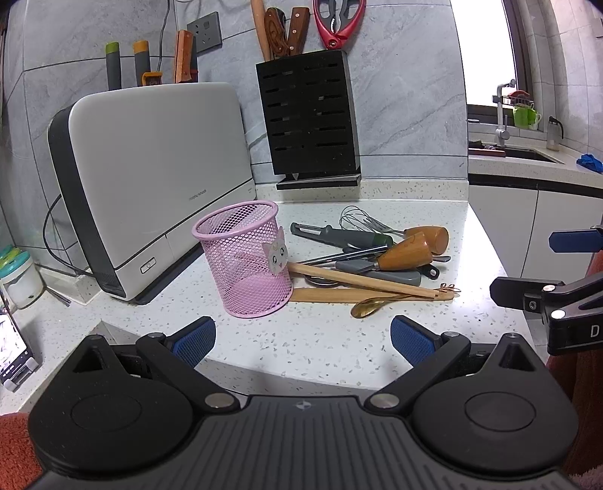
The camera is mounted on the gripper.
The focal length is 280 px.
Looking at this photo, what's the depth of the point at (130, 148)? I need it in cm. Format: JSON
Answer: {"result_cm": 28.4}
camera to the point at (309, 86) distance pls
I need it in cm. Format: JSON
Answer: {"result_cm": 42.1}
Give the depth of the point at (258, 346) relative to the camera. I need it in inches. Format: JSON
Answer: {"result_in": 9.7}
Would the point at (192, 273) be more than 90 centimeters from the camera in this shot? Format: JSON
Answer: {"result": false}
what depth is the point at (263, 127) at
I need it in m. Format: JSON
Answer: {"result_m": 0.536}
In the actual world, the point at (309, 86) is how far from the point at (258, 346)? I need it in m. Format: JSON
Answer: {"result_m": 0.415}
